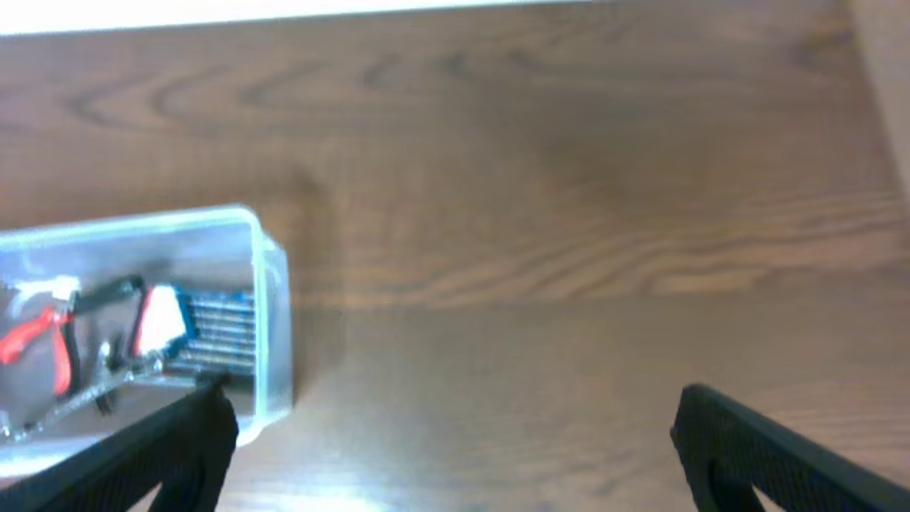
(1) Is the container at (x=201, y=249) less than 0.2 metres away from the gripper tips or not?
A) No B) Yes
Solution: A
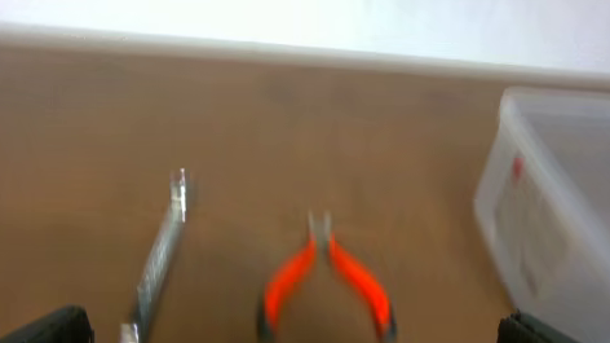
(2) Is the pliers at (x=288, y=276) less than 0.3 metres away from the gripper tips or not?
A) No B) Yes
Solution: B
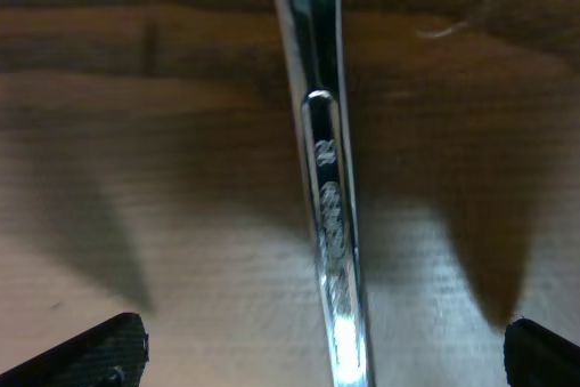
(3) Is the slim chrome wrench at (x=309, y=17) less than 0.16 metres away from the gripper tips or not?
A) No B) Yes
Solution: B
